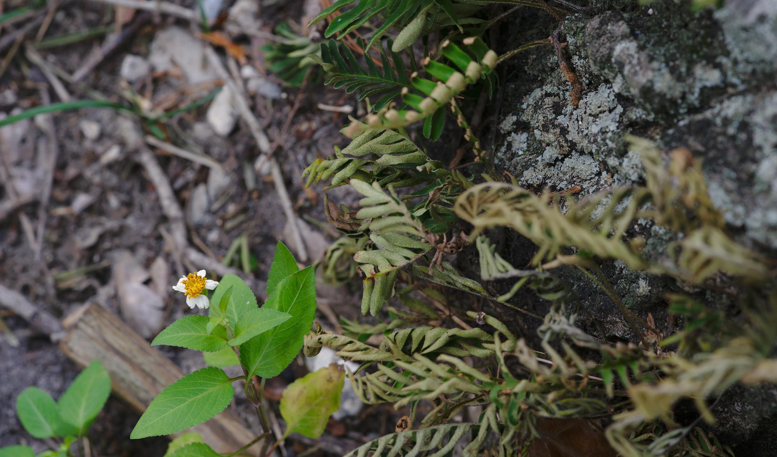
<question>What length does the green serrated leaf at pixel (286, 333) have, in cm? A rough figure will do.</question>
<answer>4 centimeters</answer>
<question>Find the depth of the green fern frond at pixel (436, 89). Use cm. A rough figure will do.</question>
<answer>18 centimeters</answer>
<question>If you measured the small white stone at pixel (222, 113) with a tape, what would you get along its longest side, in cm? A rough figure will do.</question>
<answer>3 centimeters</answer>
